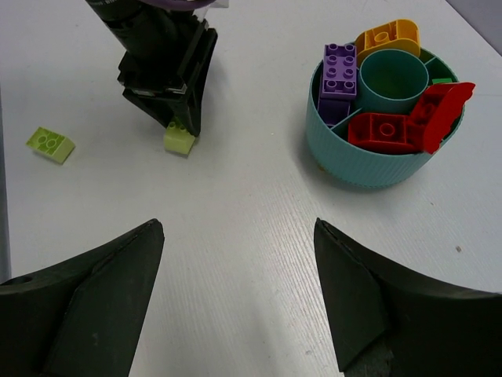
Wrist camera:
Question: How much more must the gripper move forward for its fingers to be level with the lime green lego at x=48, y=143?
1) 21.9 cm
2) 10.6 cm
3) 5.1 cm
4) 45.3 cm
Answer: 1

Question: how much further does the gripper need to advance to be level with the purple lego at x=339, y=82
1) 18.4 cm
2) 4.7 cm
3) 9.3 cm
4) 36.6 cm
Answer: 1

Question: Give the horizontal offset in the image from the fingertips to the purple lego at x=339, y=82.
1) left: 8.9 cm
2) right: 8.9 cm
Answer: 2

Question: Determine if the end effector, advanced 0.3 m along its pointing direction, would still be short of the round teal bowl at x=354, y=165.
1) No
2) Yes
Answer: 1

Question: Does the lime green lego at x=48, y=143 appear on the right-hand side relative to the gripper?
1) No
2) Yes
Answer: 1

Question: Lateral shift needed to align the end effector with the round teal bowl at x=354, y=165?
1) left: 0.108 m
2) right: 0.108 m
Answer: 2

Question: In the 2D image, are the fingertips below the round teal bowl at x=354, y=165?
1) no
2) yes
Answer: 2

